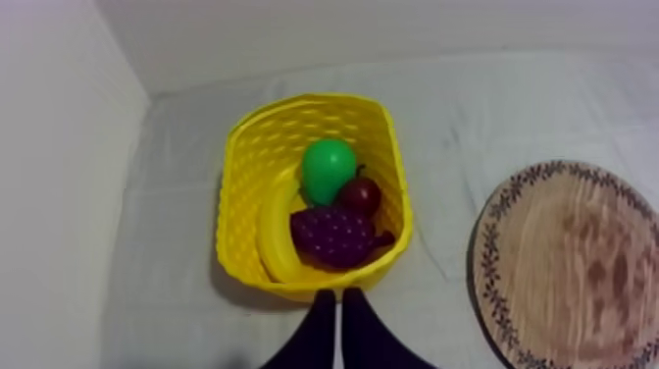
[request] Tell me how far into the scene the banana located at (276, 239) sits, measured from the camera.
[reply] Somewhere near 0.426 m.
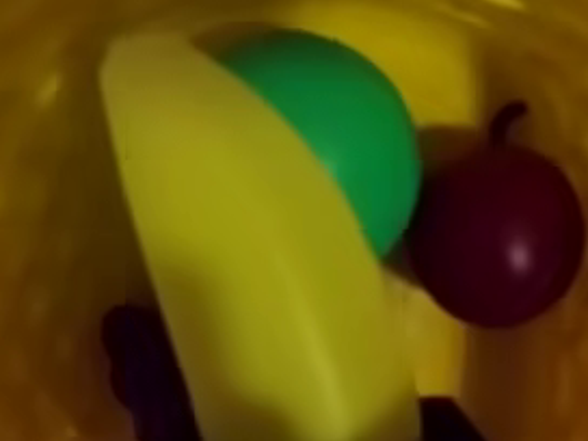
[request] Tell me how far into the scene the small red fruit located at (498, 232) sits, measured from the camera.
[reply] Somewhere near 0.214 m.
